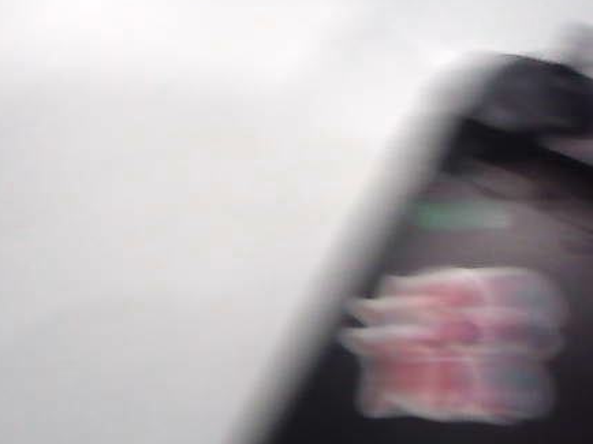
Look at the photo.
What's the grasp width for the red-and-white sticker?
5.5 cm

